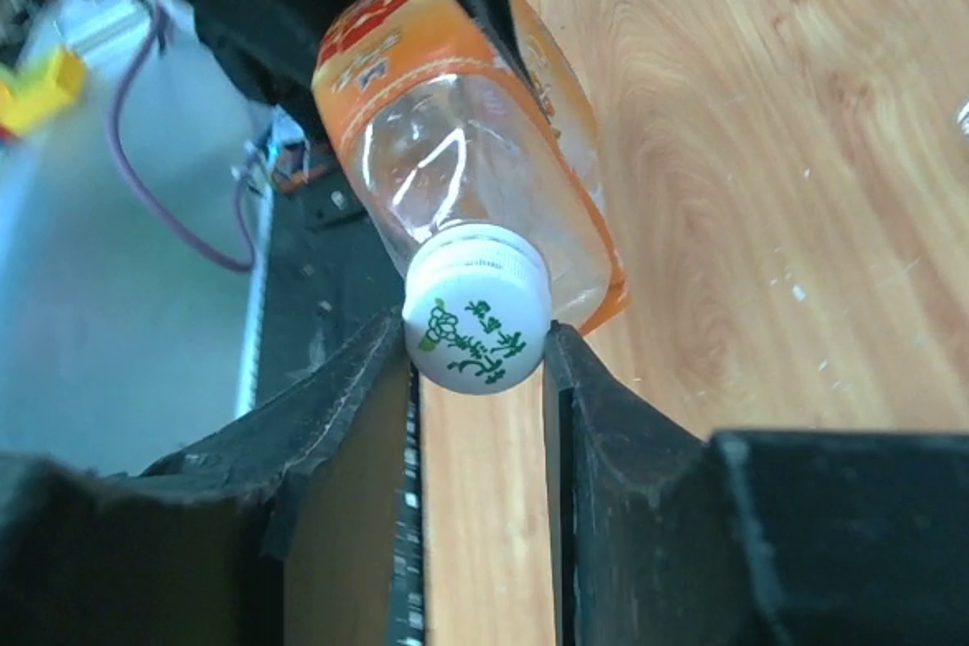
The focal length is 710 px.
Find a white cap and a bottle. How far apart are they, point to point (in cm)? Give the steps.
White cap: pixel (475, 312), depth ≈ 13.6 cm
Bottle: pixel (457, 150), depth ≈ 16.2 cm
Offset across the image ≈ 3.5 cm
Depth offset = 16.2 - 13.6 = 2.6 cm
Total distance = sqrt(offset across the image^2 + depth offset^2) = sqrt(3.5^2 + 2.6^2) = 4.4 cm
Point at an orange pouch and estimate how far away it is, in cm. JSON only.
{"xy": [402, 40], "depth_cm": 17.8}
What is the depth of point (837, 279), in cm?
33.8
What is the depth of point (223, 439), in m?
0.085
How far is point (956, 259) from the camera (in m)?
0.320
